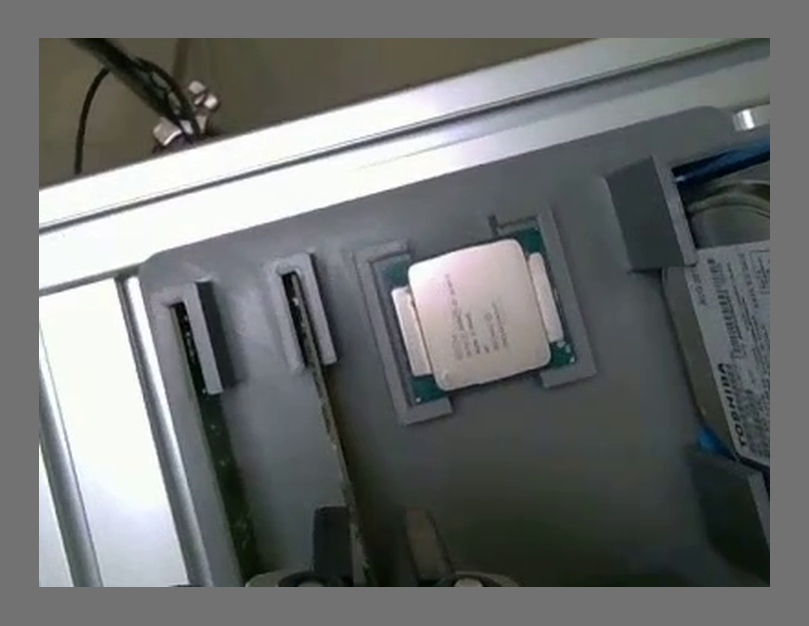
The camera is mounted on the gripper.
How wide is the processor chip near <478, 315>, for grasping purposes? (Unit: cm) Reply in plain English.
The true width of the processor chip near <478, 315> is 3.7 centimetres.
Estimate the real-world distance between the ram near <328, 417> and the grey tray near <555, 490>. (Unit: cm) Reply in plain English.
The grey tray near <555, 490> lies at a distance from the ram near <328, 417> of about 8.1 centimetres.
